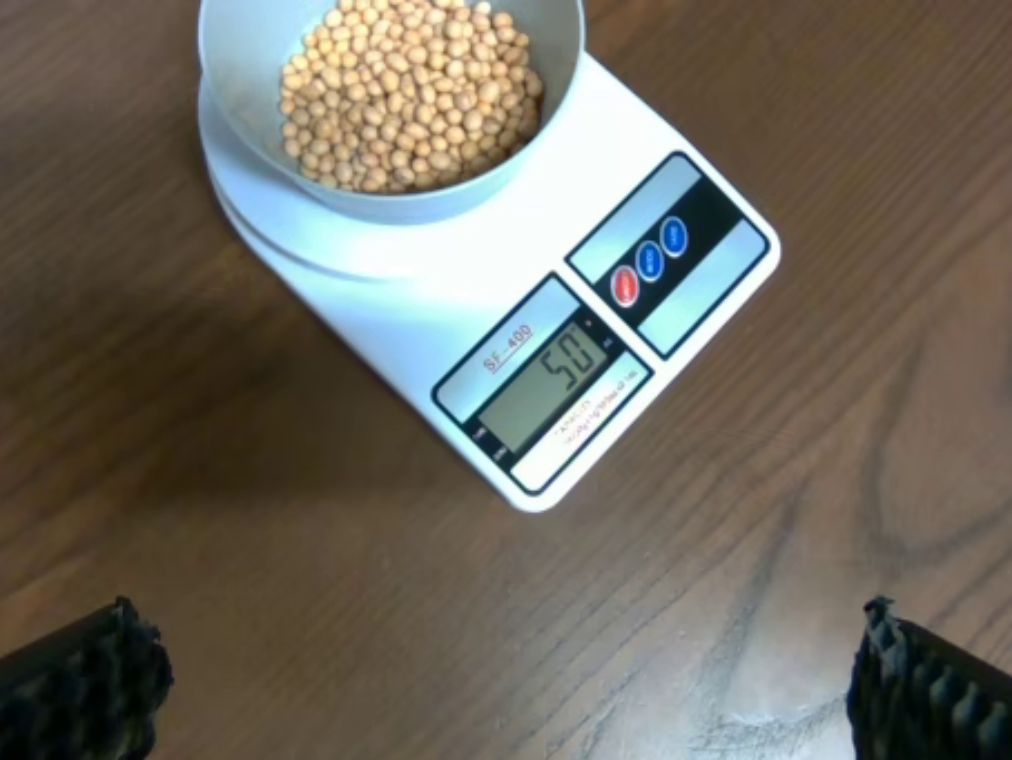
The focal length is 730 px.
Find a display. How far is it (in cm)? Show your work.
Position in the image: (556, 377)
Opposite edges: (496, 436), (592, 340)
Size in the image = √((592 - 496)² + (436 - 340)²) = 136 px
Real size ≈ 5.1 cm
Distance from the camera = focal length × real size / size in the image = 730 × 5.1 / 136 = 27.4 cm
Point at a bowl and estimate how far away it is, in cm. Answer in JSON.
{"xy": [237, 56], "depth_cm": 23.1}
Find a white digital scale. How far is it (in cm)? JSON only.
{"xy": [531, 310], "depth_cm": 27.2}
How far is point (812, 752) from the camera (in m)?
0.27
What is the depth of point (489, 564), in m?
0.27
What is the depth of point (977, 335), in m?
0.30
